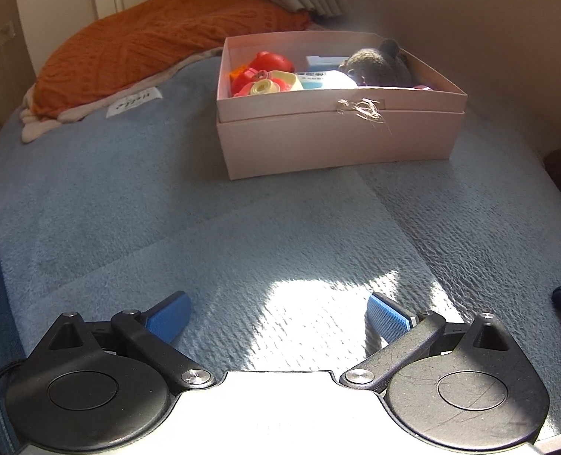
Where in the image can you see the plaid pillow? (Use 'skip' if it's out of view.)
skip
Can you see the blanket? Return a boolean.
true
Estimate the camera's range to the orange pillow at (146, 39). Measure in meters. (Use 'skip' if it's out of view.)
0.367 m
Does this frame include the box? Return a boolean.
true
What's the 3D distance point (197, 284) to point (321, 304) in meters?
0.071 m
